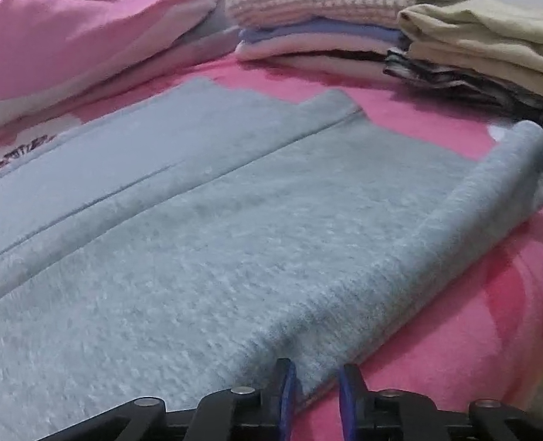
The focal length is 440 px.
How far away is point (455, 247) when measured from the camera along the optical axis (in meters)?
0.207

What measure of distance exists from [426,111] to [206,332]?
12.93 inches

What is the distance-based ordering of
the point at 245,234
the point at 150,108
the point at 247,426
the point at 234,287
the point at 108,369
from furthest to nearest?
the point at 150,108 → the point at 245,234 → the point at 234,287 → the point at 108,369 → the point at 247,426

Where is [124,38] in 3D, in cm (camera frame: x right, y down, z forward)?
(-20.1, -24.6, 53.2)

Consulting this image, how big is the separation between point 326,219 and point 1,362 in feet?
0.679

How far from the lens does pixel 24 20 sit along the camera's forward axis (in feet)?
1.384

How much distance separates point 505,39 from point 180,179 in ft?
0.983

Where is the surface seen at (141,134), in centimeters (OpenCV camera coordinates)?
(-13.6, -9.0, 43.7)

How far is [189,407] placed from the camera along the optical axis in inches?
6.55

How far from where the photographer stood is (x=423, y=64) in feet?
1.375

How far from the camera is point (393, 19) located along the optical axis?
1.390ft

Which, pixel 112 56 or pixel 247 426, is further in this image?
pixel 112 56

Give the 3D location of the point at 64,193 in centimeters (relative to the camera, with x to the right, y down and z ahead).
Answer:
(-18.0, -2.7, 35.2)

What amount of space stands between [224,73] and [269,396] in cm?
59.4

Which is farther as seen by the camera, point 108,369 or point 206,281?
point 206,281

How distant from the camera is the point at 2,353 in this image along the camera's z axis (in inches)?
7.98

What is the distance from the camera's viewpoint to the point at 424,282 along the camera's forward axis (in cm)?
19.9

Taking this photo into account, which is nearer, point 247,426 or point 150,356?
point 247,426

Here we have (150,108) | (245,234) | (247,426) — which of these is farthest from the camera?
(150,108)

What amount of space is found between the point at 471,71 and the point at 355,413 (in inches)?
15.14

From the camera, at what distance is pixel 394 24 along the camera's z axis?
42.9 cm

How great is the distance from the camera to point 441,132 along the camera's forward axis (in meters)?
0.370

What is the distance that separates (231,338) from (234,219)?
98 mm
